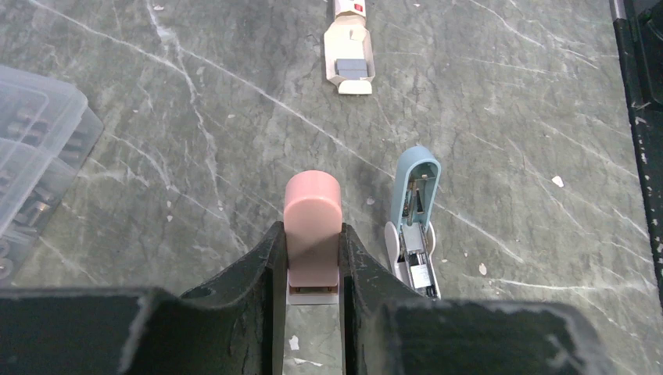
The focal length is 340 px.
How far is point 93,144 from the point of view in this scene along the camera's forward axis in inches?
9.86

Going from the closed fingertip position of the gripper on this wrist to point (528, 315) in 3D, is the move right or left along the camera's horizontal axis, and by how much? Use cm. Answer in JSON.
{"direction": "right", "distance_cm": 2.6}

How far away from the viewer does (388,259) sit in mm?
240

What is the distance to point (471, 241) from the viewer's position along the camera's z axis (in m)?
0.25

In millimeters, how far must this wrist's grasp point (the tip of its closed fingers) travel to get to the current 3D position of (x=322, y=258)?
19

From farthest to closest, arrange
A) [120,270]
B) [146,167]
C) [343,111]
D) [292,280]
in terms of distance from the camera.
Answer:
[343,111], [146,167], [120,270], [292,280]

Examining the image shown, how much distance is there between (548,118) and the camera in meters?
0.30

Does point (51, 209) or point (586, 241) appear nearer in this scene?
point (51, 209)

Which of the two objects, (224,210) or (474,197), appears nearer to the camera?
(224,210)

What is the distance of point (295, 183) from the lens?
125 mm

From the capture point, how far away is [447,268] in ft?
0.79

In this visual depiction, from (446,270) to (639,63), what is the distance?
0.996ft

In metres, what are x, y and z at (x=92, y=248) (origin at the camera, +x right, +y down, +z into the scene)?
(-0.161, 0.039, 0.226)

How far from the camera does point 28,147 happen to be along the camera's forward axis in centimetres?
20.5

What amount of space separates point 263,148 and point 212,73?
8.7 cm

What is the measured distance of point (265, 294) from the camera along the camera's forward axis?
85 mm

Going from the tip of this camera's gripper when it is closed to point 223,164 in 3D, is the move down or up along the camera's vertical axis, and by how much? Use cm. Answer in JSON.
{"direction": "up", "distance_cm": 3.7}

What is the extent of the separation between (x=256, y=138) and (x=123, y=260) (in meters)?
0.13

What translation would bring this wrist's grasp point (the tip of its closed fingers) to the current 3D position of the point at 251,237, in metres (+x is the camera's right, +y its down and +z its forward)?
(-0.050, 0.016, 0.089)

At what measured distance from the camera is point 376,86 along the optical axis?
299 mm

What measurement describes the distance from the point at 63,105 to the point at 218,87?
0.11m

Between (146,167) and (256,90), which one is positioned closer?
(146,167)

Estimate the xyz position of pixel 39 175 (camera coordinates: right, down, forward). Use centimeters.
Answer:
(-18.0, -0.9, 20.7)

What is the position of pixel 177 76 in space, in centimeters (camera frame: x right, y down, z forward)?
(-13.0, -9.5, 28.4)

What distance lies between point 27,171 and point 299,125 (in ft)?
0.59

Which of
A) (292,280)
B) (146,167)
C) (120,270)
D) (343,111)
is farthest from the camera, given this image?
(343,111)

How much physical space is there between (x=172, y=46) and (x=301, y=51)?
11.4cm
